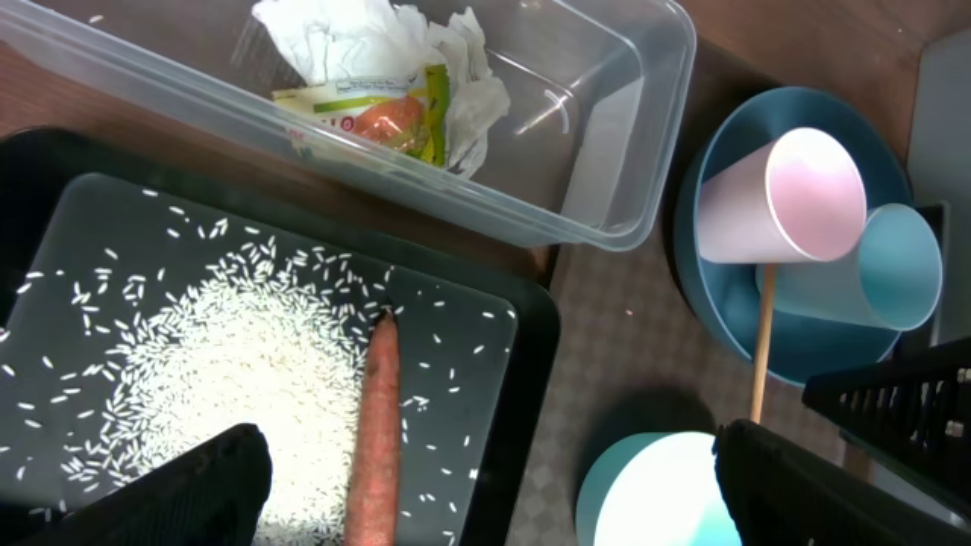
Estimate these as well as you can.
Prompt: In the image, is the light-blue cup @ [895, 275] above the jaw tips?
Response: yes

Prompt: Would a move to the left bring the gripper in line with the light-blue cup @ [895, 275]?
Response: no

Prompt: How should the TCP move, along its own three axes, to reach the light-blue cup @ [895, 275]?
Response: right 26.5cm, down 6.8cm, forward 21.4cm

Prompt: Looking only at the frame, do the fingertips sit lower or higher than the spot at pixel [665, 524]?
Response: higher

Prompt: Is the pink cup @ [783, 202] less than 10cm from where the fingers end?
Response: no

